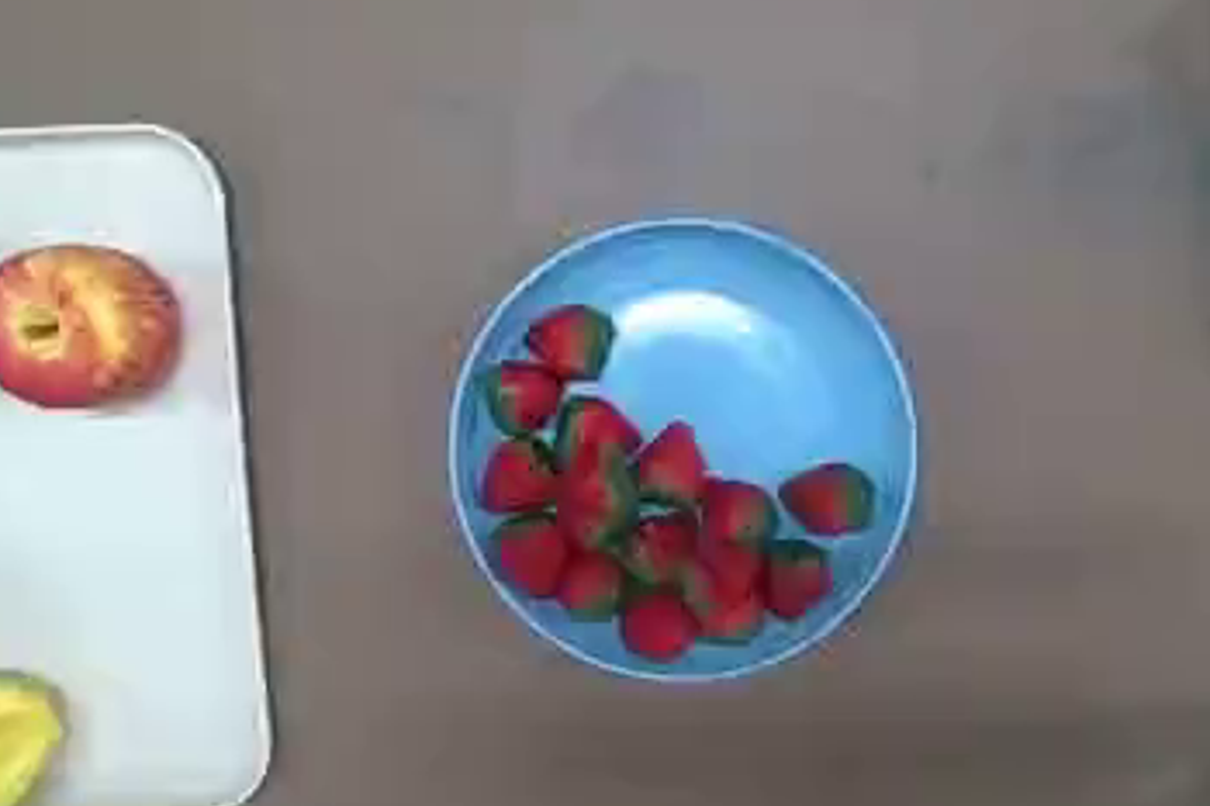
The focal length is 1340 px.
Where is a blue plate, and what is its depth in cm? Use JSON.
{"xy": [745, 340], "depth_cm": 57.7}
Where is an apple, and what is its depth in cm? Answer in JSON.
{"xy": [77, 323], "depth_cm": 53.3}
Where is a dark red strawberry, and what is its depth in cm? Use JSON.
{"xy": [827, 496], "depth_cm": 56.6}
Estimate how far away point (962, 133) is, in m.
0.570
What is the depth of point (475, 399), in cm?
56.8
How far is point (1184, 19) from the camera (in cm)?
56.4
